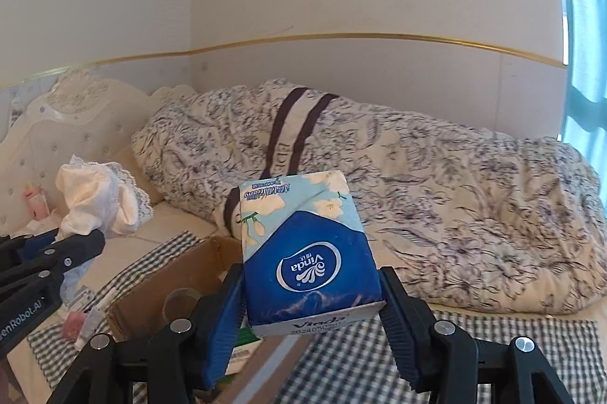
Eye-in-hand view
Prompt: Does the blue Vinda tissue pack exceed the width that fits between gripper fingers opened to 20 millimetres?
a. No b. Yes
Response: b

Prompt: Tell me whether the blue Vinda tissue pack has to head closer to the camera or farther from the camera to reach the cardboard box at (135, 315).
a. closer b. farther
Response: b

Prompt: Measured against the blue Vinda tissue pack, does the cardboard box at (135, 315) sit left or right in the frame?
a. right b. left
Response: b

